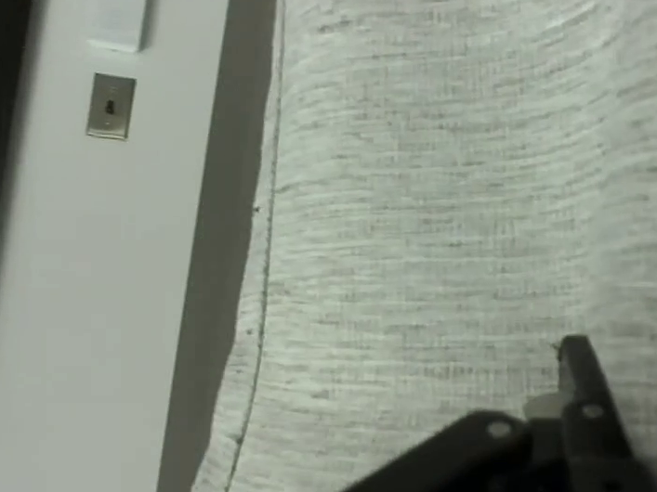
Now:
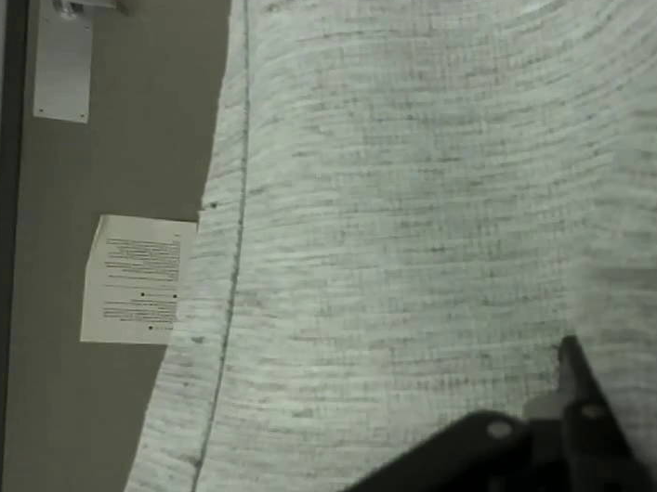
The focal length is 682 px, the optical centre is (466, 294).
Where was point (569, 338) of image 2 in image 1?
moved
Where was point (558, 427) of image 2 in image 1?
on the gripper
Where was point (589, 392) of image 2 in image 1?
on the gripper
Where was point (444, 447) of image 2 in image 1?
on the gripper
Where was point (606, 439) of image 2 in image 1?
on the gripper
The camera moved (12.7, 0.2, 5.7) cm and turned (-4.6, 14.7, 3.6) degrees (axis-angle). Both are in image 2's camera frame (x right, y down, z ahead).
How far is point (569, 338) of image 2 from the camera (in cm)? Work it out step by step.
Same point in image 1: it moved, so can't triangulate
Estimated depth ≈ 16.2 cm
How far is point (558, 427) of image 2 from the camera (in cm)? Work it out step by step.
Same point in image 1: it moves with the camera, so can't triangulate
Estimated depth ≈ 12.9 cm
